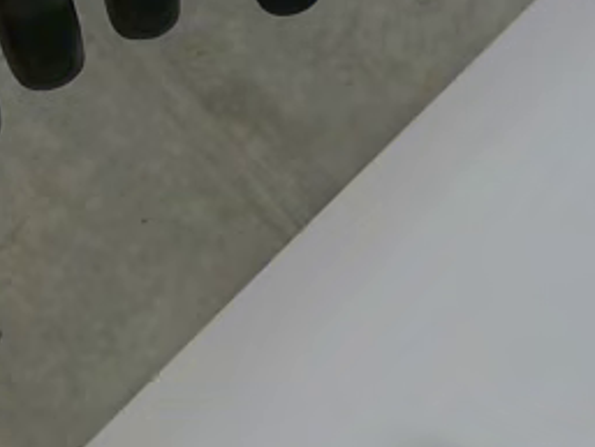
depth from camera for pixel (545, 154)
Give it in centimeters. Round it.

48 centimeters

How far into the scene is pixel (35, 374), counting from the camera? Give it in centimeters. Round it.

64 centimeters

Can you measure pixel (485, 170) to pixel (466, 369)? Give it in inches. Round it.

8 inches

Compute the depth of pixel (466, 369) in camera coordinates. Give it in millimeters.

358 millimeters

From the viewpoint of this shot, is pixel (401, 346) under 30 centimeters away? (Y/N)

N

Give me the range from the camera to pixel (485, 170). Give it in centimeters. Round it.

53 centimeters

